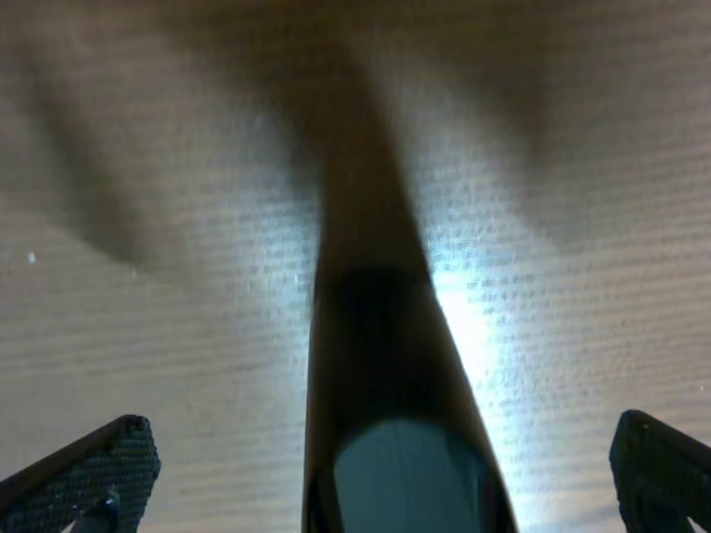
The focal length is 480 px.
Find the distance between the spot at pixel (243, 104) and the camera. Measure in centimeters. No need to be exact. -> 10 centimeters.
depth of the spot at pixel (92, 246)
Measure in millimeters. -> 113 millimeters.
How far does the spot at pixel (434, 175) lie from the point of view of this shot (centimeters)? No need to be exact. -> 11 centimeters.
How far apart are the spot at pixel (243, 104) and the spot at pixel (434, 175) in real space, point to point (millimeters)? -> 43 millimeters.
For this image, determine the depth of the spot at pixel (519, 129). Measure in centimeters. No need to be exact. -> 10 centimeters.
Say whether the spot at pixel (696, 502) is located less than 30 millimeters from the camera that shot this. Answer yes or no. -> No.
